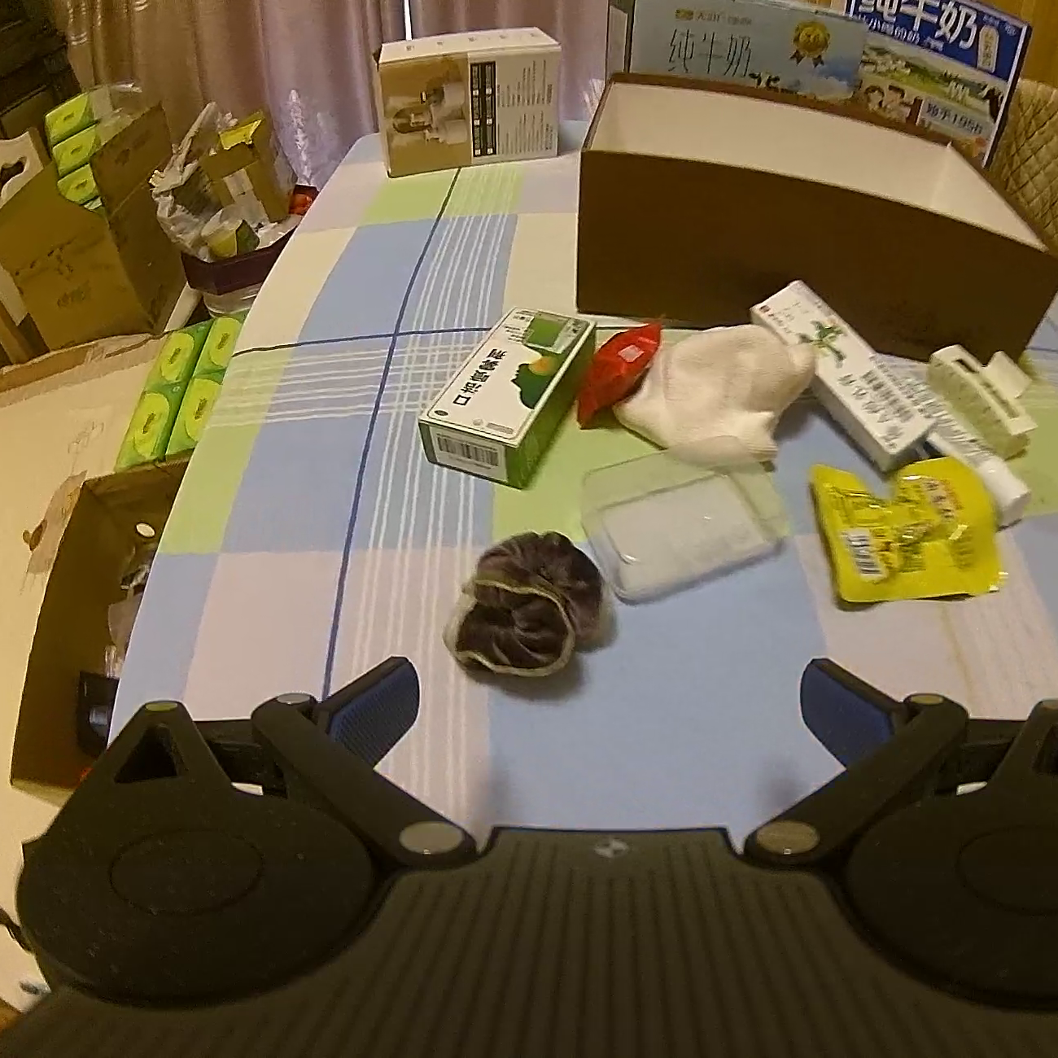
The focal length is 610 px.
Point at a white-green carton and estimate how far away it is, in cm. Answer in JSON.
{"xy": [493, 424], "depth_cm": 28.6}
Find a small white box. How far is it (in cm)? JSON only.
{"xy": [456, 97], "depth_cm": 47.7}
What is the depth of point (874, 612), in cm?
26.9
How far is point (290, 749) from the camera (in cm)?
7.5
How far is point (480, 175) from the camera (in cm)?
53.2
